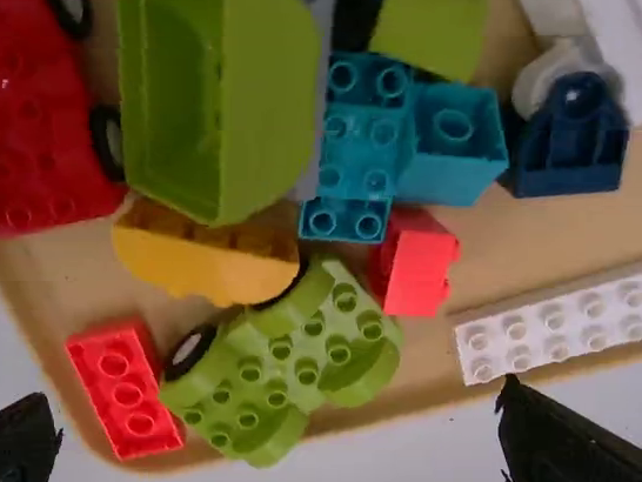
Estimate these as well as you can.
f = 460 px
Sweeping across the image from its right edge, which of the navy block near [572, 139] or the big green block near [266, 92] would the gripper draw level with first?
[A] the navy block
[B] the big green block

[A]

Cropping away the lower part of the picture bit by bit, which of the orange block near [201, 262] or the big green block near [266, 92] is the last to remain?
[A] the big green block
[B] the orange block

[A]

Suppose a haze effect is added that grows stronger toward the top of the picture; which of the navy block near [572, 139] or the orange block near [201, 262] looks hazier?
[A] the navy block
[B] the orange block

[A]

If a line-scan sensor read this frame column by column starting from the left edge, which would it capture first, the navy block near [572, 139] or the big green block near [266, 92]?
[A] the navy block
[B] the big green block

[B]

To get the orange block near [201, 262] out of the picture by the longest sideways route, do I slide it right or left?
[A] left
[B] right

[B]

